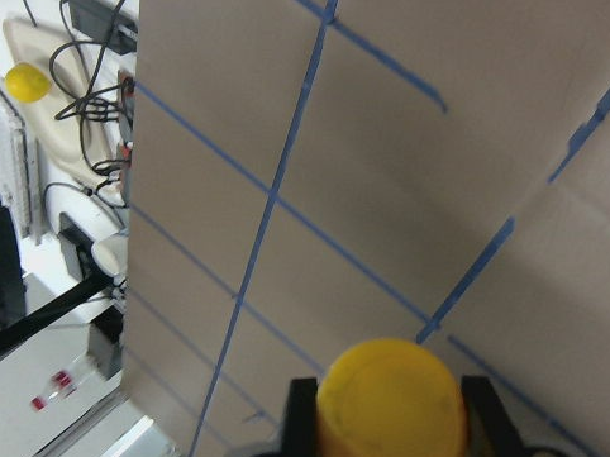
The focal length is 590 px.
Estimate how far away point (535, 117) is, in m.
0.463
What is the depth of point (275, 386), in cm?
94.2
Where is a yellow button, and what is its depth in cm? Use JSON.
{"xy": [391, 417], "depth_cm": 14.0}
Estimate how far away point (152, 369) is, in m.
1.191
